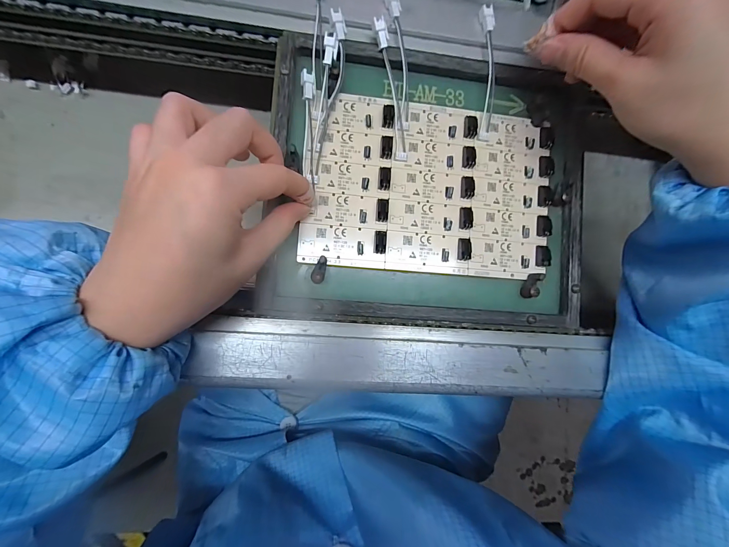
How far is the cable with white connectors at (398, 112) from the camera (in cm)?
23.0
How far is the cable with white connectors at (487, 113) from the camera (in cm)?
23.9
